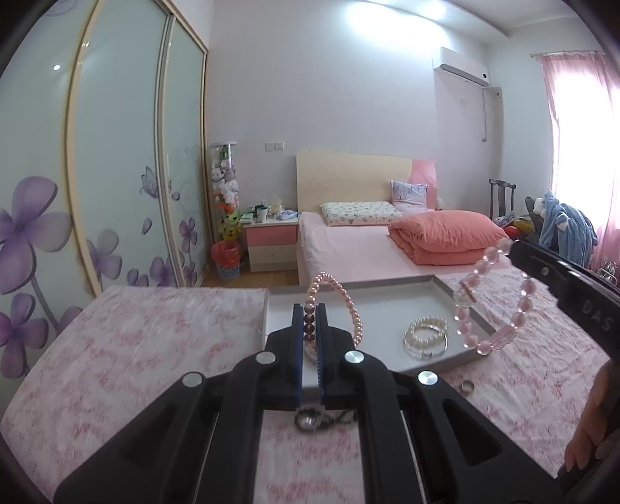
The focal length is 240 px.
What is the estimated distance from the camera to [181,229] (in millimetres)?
1570

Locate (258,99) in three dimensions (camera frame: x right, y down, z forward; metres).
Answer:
(-0.476, -1.436, 1.865)

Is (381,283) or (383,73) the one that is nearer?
(381,283)

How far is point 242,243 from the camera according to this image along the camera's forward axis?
212.5cm

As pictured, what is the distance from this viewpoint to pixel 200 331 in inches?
13.05

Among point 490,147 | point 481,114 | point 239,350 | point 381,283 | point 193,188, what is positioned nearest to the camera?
point 239,350

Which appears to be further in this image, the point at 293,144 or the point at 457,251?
the point at 293,144

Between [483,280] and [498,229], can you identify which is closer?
[483,280]

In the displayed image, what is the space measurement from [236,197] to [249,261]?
58.6cm

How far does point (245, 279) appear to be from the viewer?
199.6cm

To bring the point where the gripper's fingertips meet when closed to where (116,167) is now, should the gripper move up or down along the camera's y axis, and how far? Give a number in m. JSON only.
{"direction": "up", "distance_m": 0.448}

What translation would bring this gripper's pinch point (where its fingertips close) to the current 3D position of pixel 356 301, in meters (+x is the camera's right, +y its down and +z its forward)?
(0.083, 0.050, 0.275)

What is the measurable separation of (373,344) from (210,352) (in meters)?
0.228

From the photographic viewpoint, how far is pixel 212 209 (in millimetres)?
2157

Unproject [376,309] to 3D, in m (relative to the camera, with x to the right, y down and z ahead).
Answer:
(0.113, 0.095, 0.382)

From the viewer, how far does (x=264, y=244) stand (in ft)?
6.615

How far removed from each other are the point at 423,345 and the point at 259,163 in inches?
84.23

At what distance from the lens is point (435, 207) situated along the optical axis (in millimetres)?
2264

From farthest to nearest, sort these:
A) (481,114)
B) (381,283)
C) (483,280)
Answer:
(481,114), (483,280), (381,283)

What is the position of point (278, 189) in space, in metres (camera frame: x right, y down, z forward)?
(-0.288, -0.602, 2.201)

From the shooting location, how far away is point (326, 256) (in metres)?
1.363

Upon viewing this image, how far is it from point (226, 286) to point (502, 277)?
186.3 cm

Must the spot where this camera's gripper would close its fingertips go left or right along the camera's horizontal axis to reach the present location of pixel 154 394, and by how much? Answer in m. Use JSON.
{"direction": "left", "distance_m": 0.188}

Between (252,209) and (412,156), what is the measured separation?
1.728 meters

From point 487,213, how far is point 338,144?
6.987 ft

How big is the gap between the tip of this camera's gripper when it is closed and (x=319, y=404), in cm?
15.9

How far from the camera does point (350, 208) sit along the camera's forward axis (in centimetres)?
197.2
